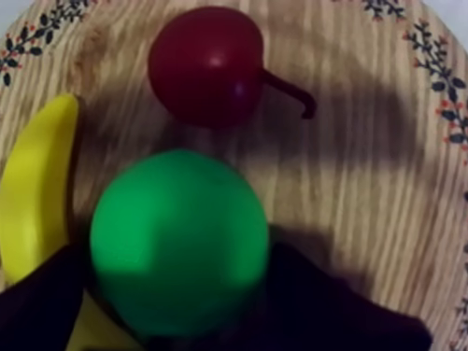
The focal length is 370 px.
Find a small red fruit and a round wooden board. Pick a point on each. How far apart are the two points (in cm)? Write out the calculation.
Small red fruit: at (205, 66), depth ≈ 12.3 cm
Round wooden board: at (388, 140), depth ≈ 14.5 cm
Difference in the image plane ≈ 8.6 cm
Depth difference = 14.5 - 12.3 = 2.2 cm
Distance = sqrt(difference in the image plane^2 + depth difference^2) = sqrt(8.6^2 + 2.2^2) = 8.9 cm
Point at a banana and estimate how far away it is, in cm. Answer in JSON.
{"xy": [33, 196], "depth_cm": 15.0}
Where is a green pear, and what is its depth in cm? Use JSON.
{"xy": [177, 244], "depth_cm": 11.5}
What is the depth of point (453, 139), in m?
0.134
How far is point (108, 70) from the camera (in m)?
0.172
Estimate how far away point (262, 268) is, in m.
0.121
